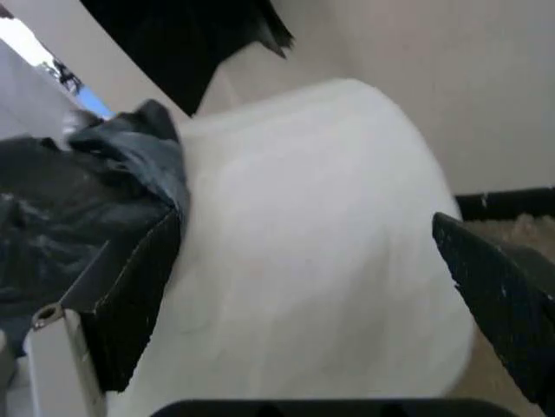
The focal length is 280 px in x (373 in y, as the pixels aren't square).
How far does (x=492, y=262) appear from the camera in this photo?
0.087m

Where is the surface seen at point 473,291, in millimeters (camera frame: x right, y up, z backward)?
(68, -21, -95)

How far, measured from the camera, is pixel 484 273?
90 millimetres

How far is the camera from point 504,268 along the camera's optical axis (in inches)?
3.22

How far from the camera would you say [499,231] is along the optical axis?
1.533ft

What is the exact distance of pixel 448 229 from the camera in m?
0.109

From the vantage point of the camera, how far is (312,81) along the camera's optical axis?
0.448 meters

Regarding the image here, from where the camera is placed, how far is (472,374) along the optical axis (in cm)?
41.8

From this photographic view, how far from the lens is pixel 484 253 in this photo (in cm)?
9.0

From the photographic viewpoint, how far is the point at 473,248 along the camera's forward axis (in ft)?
0.312
